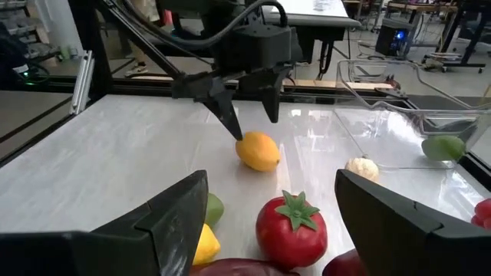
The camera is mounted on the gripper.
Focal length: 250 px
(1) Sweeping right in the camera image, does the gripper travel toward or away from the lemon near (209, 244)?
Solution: Away from.
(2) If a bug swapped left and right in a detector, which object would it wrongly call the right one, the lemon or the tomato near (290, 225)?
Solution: The lemon.
